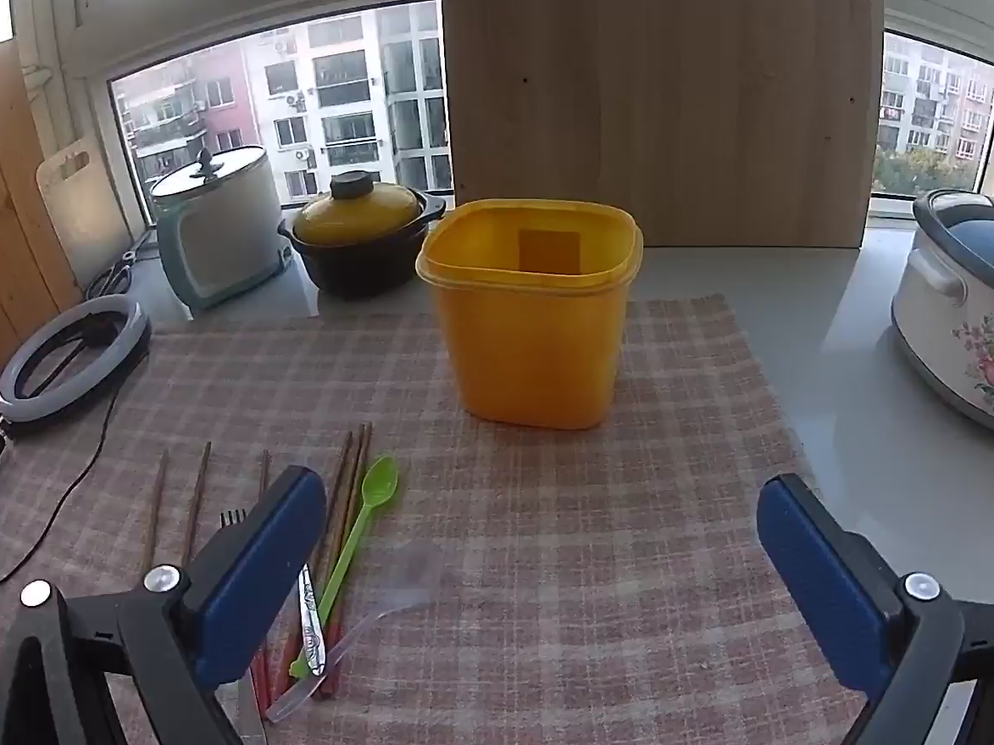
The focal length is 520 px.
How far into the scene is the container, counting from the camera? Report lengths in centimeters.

32.5 centimeters

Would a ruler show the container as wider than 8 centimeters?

yes

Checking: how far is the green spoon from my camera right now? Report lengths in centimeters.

32.1 centimeters

